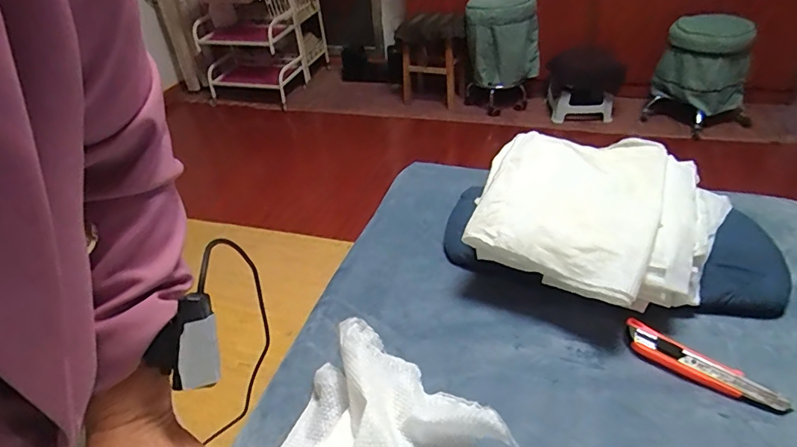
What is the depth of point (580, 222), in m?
0.64
